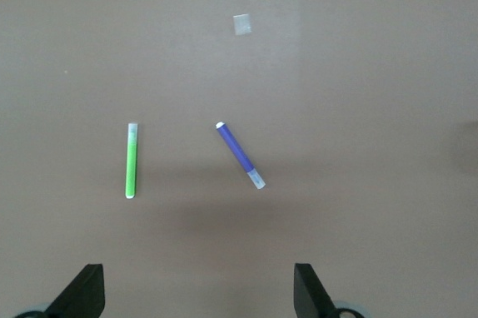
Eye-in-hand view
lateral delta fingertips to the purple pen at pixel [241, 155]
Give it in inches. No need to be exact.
2 to the right
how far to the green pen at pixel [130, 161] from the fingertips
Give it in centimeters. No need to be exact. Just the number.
42
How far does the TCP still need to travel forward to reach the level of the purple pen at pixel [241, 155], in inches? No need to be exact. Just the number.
15
